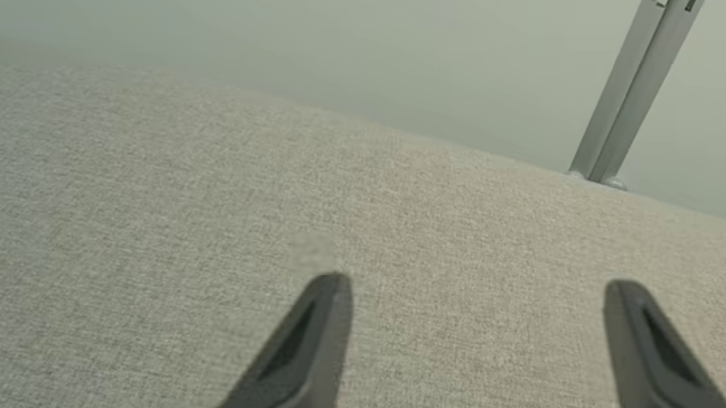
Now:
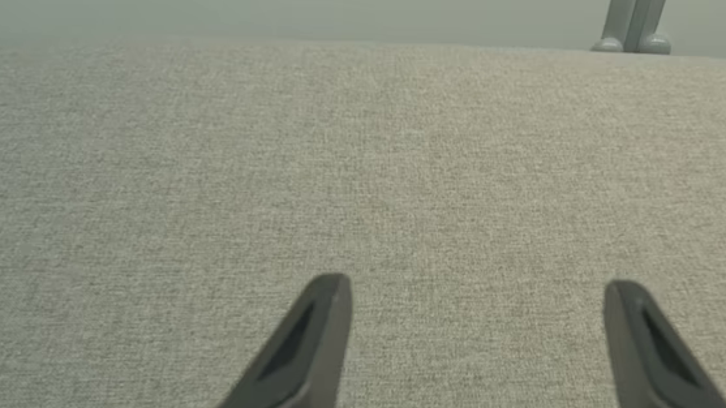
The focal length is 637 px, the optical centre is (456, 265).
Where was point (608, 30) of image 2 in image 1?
[575, 165]
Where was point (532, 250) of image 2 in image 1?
[464, 296]
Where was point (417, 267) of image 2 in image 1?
[370, 287]
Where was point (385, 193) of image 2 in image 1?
[356, 229]
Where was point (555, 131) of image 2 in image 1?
[504, 216]
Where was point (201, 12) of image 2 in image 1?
[228, 69]
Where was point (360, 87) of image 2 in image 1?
[354, 150]
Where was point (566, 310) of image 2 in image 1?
[481, 343]
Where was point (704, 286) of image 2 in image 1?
[595, 351]
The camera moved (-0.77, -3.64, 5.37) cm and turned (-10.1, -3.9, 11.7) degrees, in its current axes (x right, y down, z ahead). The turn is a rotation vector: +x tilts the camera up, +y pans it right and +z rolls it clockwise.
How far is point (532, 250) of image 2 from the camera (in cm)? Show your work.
Match in image 1: (464, 296)
Lens distortion: small
Corrected for the turn = (464, 296) rotated by (10.1, 3.9, -11.7) degrees = (502, 177)
Parallax in y = 177 - 250 = -73 px
Pixels from centre = 177 - 265 = -88 px
Depth = (focal length * move down - pixels from centre * move ahead) / parallax = (637 * (-3.64) - (-88) * 5.37) / (-73) = (-2318.68 - (-472.56)) / (-73) = -1846.12 / (-73) = 25.3 cm
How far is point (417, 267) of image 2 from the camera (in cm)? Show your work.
Match in image 1: (370, 287)
Lens distortion: small
Corrected for the turn = (370, 287) rotated by (10.1, 3.9, -11.7) degrees = (408, 188)
Parallax in y = 188 - 267 = -79 px
Pixels from centre = 188 - 265 = -77 px
Depth = (focal length * move down - pixels from centre * move ahead) / parallax = (637 * (-3.64) - (-77) * 5.37) / (-79) = (-2318.68 - (-413.49)) / (-79) = -1905.19 / (-79) = 24.1 cm
